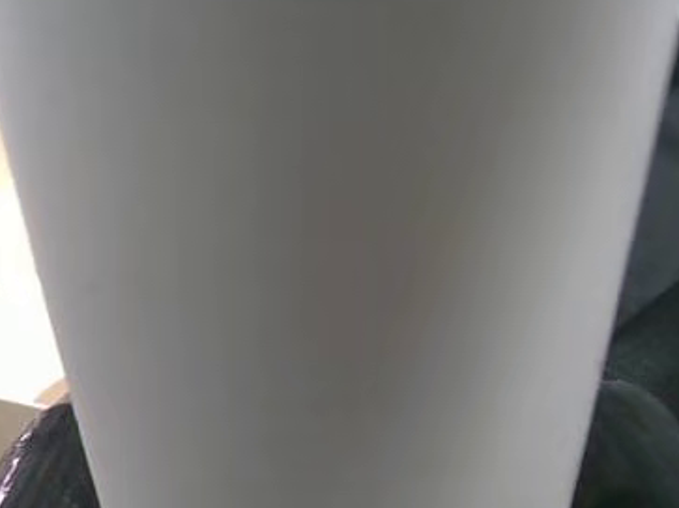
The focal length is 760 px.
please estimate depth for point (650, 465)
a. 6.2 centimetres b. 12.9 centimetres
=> a
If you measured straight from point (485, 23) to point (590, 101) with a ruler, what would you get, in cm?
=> 0.9 centimetres.
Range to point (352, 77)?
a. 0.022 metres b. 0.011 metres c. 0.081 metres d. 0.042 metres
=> d
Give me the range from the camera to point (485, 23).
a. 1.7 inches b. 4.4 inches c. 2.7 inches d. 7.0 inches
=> a
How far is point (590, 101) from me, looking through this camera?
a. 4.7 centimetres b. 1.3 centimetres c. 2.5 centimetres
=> a
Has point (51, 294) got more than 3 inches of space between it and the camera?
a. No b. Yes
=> a
